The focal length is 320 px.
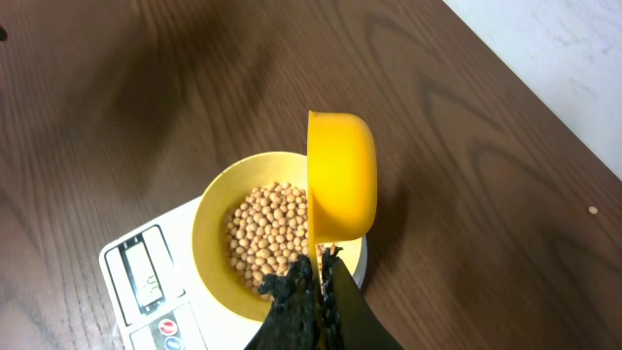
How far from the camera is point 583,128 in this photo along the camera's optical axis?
332mm

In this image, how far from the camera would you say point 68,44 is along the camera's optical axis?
373 mm

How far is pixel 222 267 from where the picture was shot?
0.235 metres

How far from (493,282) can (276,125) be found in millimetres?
260

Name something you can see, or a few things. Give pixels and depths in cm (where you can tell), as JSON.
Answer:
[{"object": "scoop", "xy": [342, 175]}, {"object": "beans", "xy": [262, 233], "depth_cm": 24.7}, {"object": "bowl", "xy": [207, 233], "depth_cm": 23.3}]

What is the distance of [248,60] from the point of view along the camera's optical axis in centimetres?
36.9

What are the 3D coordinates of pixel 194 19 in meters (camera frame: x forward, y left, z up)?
(0.389, 0.141, 0.191)

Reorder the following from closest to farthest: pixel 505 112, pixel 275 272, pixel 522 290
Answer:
pixel 275 272
pixel 522 290
pixel 505 112

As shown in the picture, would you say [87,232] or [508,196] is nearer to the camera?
[87,232]

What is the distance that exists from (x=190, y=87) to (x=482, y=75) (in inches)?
13.33

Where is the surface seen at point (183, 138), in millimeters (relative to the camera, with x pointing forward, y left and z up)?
(333, 132, 37)

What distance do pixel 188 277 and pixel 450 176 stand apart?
0.268 metres

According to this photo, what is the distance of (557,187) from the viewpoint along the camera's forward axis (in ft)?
1.057

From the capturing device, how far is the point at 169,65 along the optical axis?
14.37 inches

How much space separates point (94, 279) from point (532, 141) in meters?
0.459

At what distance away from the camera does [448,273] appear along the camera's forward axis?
0.291 m

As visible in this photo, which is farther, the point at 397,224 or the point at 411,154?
the point at 411,154

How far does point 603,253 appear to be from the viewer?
30.0cm
